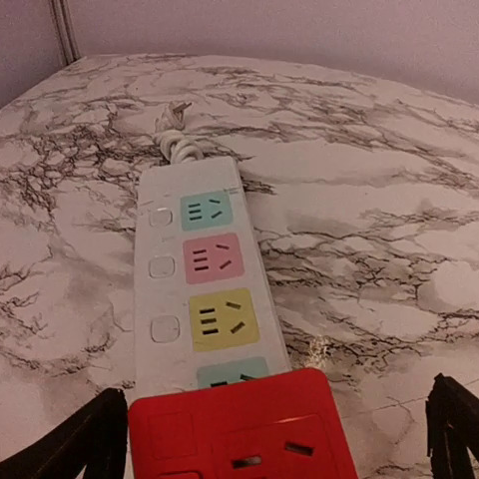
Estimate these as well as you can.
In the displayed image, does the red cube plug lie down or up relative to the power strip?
down

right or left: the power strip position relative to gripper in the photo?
left

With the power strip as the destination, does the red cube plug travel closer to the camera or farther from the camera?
farther

